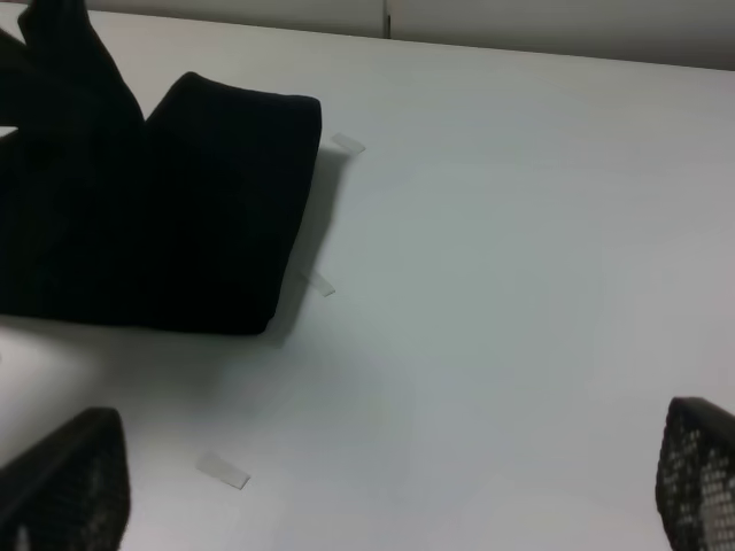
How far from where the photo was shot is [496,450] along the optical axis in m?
0.403

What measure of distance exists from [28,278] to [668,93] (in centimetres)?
53.7

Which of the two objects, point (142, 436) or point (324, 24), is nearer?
point (142, 436)

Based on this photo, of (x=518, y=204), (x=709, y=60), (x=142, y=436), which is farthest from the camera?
(x=709, y=60)

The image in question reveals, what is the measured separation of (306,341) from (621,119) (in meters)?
0.341

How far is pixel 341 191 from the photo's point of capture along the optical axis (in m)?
0.543

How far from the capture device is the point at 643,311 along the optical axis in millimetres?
467

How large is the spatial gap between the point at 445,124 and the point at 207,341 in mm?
280

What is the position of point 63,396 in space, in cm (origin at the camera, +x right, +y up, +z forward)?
(-18.5, -7.3, 42.7)

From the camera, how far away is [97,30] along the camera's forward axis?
2.271 feet

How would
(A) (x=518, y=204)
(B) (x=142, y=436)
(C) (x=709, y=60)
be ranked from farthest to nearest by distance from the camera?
(C) (x=709, y=60)
(A) (x=518, y=204)
(B) (x=142, y=436)

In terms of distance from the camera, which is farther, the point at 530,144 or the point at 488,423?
the point at 530,144

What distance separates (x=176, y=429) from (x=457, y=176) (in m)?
0.286

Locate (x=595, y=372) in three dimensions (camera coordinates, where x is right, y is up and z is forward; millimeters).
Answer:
(140, -60, 436)

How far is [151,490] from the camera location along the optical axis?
0.389 metres

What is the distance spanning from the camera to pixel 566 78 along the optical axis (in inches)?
25.05

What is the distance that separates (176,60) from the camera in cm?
65.6

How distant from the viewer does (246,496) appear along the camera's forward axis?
38.6 cm

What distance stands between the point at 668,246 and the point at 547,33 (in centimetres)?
26.6

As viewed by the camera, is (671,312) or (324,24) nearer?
(671,312)

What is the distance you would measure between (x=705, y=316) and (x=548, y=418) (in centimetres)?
13.8

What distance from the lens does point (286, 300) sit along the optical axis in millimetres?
473

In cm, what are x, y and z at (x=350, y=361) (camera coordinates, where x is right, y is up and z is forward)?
(-1.2, -5.4, 44.2)
